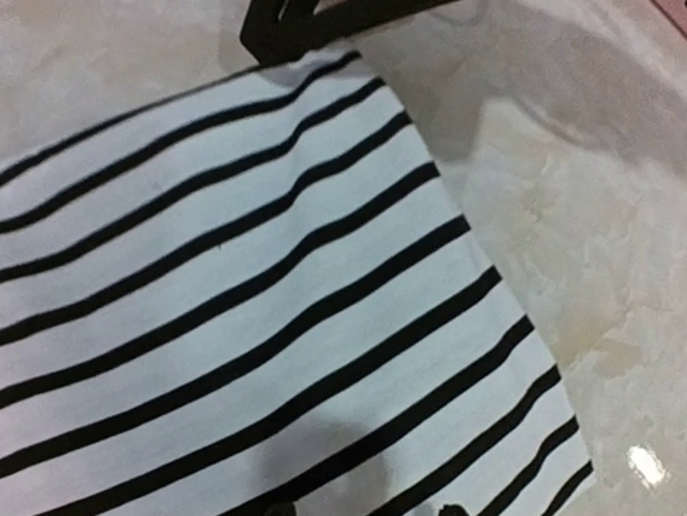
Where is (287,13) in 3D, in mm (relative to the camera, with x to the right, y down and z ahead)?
(-19, -82, 148)

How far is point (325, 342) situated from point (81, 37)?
0.573 feet

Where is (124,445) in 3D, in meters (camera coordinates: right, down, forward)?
(-0.060, 0.050, 0.115)

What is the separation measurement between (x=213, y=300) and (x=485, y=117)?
0.462ft

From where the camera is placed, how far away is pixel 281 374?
0.128 meters

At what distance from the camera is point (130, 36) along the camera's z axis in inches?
7.31

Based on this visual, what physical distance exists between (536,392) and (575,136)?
0.137m

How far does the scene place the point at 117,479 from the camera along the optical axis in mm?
110

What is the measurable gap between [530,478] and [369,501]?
0.164 ft

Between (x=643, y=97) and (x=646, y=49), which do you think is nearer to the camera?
(x=643, y=97)

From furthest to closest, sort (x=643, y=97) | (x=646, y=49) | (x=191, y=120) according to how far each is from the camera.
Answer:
(x=646, y=49), (x=643, y=97), (x=191, y=120)

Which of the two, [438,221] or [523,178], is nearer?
[438,221]

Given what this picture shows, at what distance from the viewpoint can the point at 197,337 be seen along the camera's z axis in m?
0.131

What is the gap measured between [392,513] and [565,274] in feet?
0.389

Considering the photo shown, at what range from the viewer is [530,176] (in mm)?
195

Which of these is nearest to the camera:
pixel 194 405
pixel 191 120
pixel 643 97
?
pixel 194 405

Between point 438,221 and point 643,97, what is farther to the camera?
point 643,97

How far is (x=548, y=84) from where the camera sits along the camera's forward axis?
0.720 feet

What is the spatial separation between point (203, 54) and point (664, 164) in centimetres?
23.6

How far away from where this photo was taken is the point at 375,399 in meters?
0.123

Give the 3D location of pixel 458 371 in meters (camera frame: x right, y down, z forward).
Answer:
(0.031, 0.031, 0.127)

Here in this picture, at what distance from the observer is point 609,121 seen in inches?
8.65

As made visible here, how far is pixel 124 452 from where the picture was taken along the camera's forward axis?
114mm
